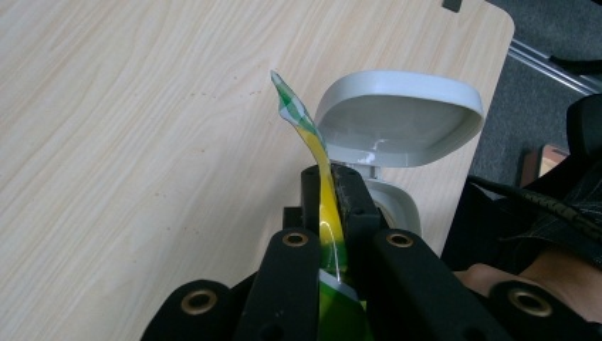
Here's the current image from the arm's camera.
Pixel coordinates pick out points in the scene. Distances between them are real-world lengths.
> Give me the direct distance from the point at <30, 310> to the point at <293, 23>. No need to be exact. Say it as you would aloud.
three hundred fifty-one millimetres
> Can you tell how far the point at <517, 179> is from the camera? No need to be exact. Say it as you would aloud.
one thousand thirty-four millimetres
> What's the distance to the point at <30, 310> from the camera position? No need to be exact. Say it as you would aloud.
two hundred thirty-nine millimetres
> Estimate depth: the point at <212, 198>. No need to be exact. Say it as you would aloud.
two hundred seventy-eight millimetres
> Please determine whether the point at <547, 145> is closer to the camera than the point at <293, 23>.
no
